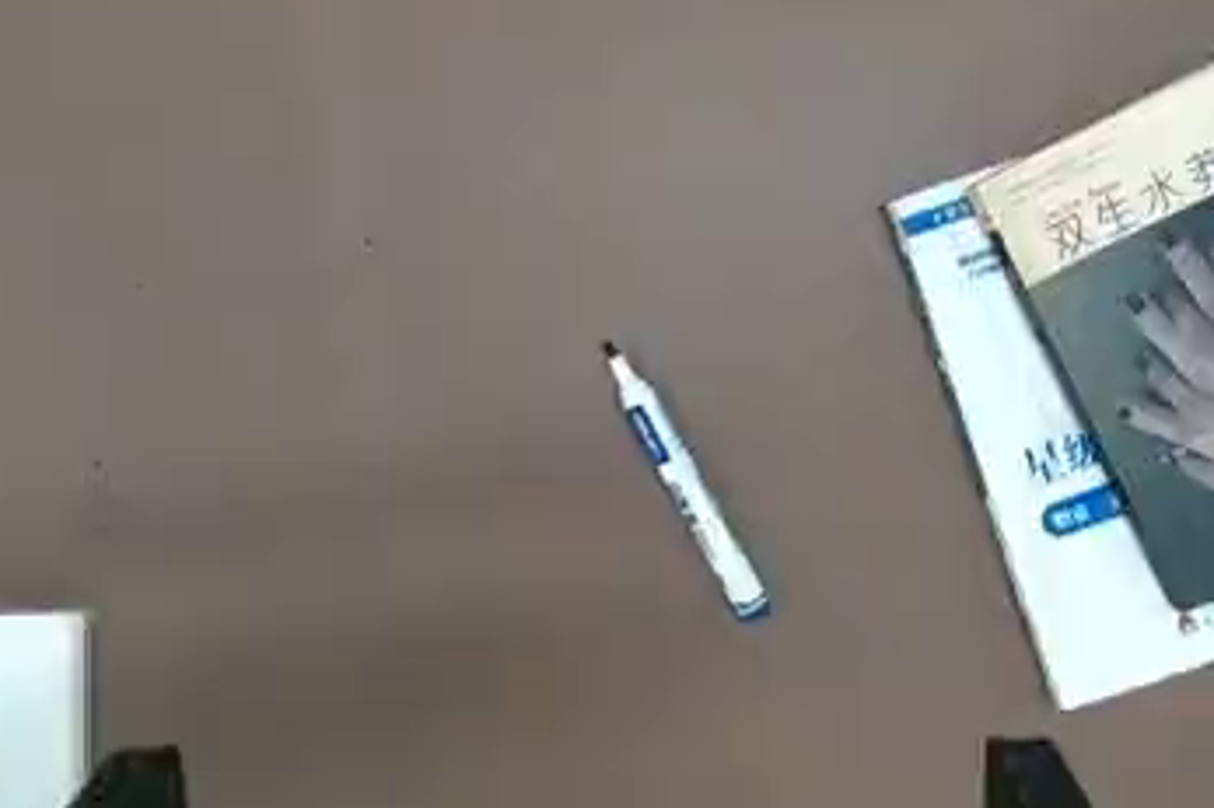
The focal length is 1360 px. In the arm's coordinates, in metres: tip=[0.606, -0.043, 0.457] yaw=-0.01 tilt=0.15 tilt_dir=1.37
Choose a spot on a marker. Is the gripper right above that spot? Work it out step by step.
Marker: at (662, 445)
Where the gripper would land: (630, 427)
Error right in the picture ≈ 0.014 m
Error up in the picture ≈ -0.007 m
Picture right, in the arm's axes = (cos(yaw), sin(yaw)) = (cos(-0.01), sin(-0.01)) = (1.000, -0.010)
Picture up, in the arm's axes = (-sin(yaw), cos(yaw)) = (0.010, 1.000)
Move = error right * picture right + error up * picture up = 0.014 * (1.000, -0.010) + (-0.007) * (0.010, 1.000) = (0.014, -0.007) m
New position = tip + move = (0.606, -0.043) + (0.014, -0.007) = (0.620, -0.050) m
Distance to move = sqrt(0.014^2 + (-0.007)^2) = 0.016 m
Lined up (within 0.02 m)? 0.016 < 0.02, so yes
